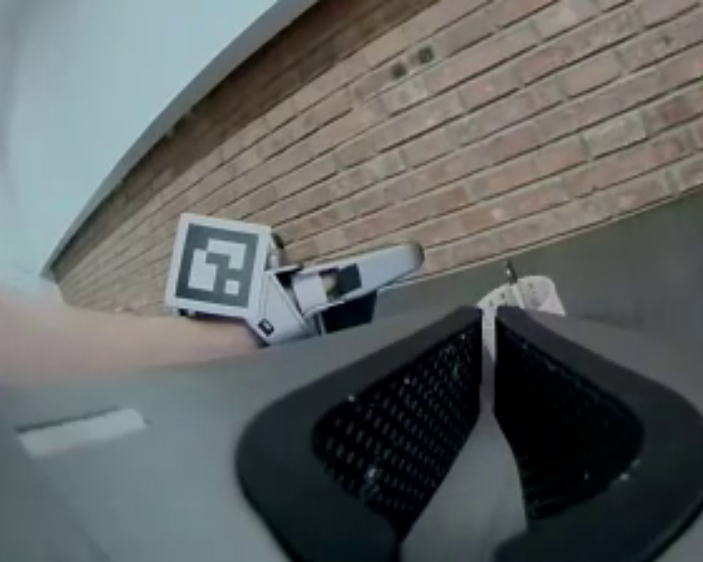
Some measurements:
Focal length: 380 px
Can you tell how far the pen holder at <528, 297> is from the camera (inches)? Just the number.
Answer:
14.7
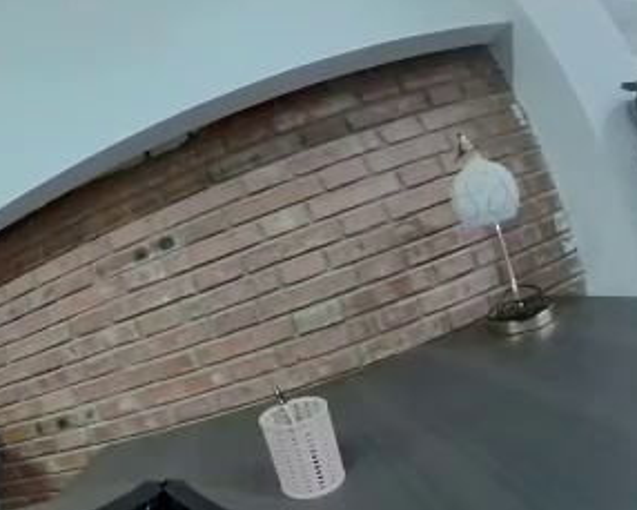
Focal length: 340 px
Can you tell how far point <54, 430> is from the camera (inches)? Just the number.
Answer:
24.5
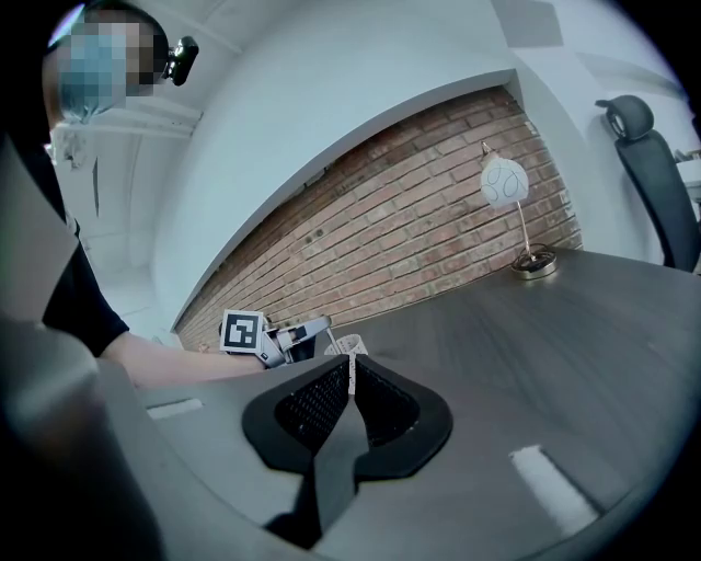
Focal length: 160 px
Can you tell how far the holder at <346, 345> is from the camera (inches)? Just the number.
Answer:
14.1
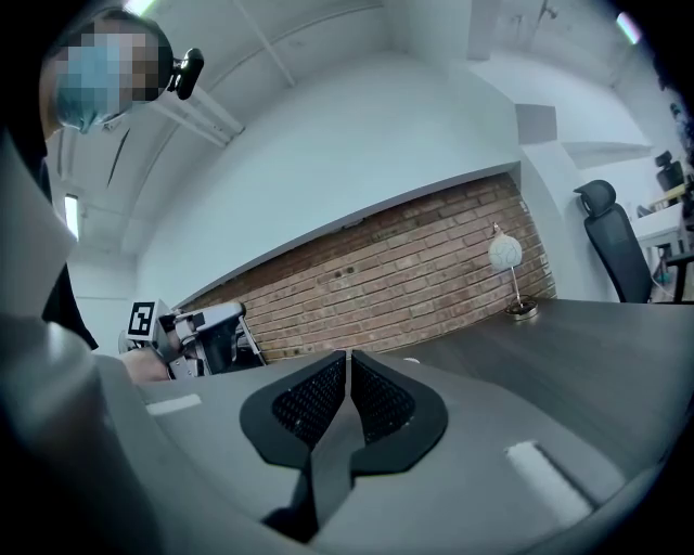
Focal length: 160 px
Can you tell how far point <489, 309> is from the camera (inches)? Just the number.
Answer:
24.8
